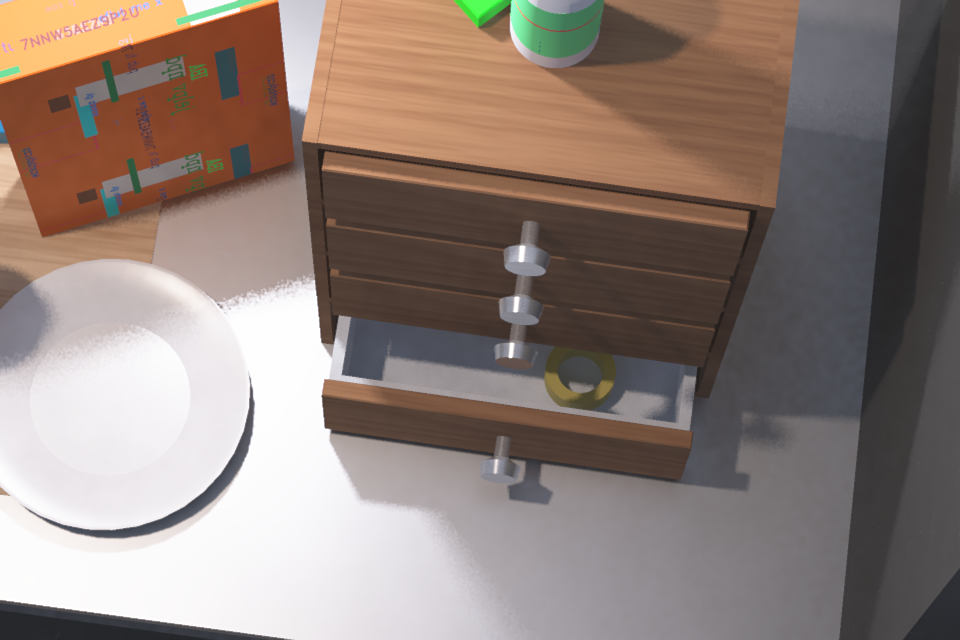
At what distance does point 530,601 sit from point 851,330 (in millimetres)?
297

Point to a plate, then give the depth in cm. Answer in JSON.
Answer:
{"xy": [116, 394], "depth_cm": 197.7}

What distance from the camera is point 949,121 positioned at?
5.702 feet

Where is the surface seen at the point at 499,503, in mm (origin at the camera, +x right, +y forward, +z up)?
(13, 1965, -125)

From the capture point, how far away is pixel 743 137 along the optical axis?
5.400 feet

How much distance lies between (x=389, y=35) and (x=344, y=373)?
347 mm

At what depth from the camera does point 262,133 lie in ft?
6.464

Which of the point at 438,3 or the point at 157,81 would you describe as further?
the point at 157,81

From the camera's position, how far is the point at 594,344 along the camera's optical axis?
1877 millimetres

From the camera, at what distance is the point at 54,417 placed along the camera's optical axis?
197.1cm

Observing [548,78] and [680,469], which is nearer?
[548,78]

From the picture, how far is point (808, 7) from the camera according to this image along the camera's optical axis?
2085 millimetres

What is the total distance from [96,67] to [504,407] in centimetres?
34.9

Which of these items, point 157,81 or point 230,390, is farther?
point 230,390

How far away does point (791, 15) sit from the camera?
5.478 ft

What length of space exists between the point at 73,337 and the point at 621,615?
1.386 ft

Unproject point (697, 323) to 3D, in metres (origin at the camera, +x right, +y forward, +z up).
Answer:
(0.137, 1.816, -0.002)

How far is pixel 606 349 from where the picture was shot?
1883 millimetres
